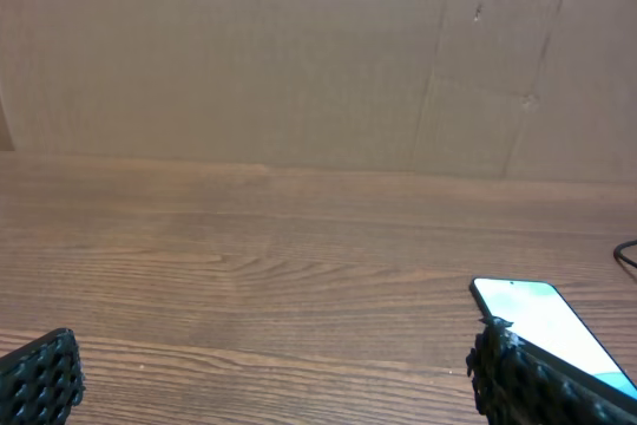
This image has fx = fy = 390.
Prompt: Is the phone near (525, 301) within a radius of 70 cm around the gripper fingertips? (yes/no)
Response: Yes.

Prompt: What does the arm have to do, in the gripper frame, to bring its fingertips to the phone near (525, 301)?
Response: 23.3 cm right / 14.8 cm down / 20.1 cm forward.

